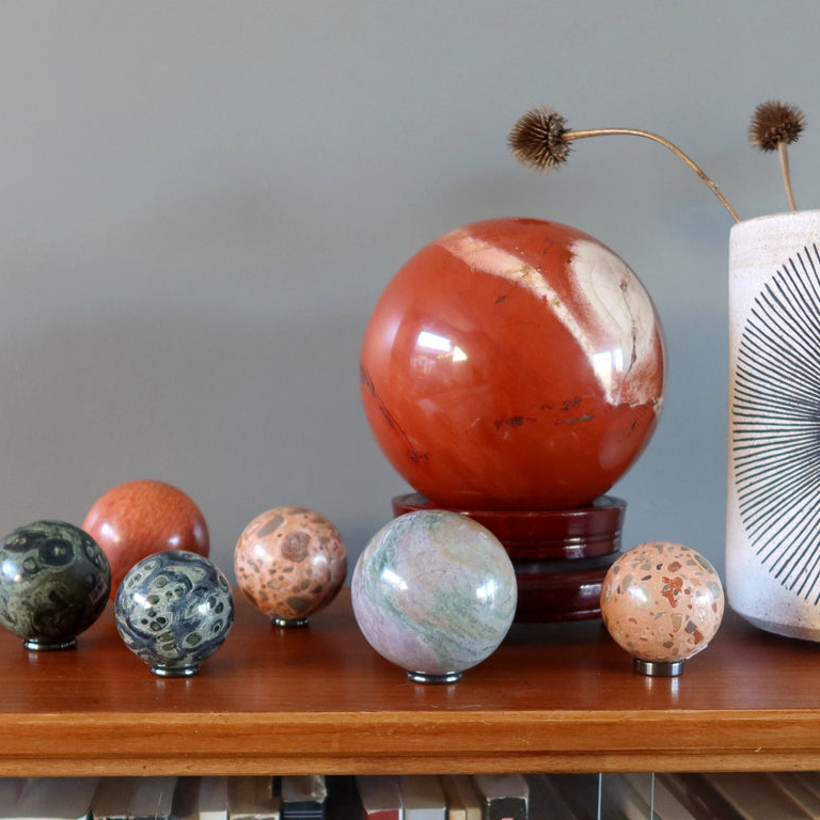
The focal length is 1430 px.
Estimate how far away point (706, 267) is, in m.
0.949
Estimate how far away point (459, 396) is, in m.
0.744
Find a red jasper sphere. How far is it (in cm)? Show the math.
Location: (513, 367)
Edge pixels: (364, 407), (660, 328)
Size in pixels = sqrt((660 - 364)^2 + (407 - 328)^2) = 306 px
Actual size: about 16.0 cm
Depth = focal length * actual size / size in pixels = 1430 * 16.0 / 306 = 74.8 cm
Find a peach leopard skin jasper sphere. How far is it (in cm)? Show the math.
Location: (662, 604)
Edge pixels: (662, 541), (662, 676)
Size in pixels = 676 - 541 = 135 px
Actual size: about 6.6 cm
Depth = focal length * actual size / size in pixels = 1430 * 6.6 / 135 = 69.9 cm
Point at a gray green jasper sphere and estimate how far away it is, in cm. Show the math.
Location: (434, 593)
Edge pixels: (415, 511), (453, 680)
Size in pixels = sqrt((453 - 415)^2 + (680 - 511)^2) = 173 px
Actual size: about 8.2 cm
Depth = focal length * actual size / size in pixels = 1430 * 8.2 / 173 = 67.8 cm
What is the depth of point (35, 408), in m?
0.938
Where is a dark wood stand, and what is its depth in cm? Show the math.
Location: (552, 554)
Edge pixels: (393, 502), (604, 572)
Size in pixels = sqrt((604 - 393)^2 + (572 - 502)^2) = 222 px
Actual size: about 12.0 cm
Depth = focal length * actual size / size in pixels = 1430 * 12.0 / 222 = 77.3 cm
